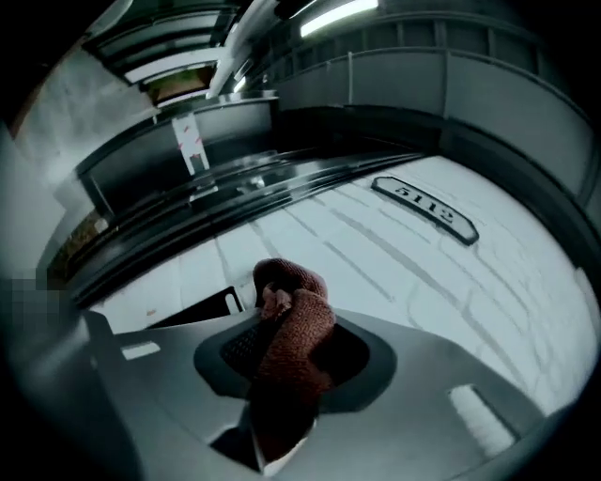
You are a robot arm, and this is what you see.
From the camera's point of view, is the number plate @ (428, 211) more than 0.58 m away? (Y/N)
N
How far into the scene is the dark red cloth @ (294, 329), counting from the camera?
0.065 m
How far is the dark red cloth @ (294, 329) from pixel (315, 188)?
0.282 m
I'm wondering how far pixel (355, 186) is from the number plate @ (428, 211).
0.188 m
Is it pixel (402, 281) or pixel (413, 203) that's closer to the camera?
Pixel (402, 281)
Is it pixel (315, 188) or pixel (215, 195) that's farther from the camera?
Pixel (315, 188)
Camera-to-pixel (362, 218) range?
0.246 m
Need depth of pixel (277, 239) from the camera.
0.208 m
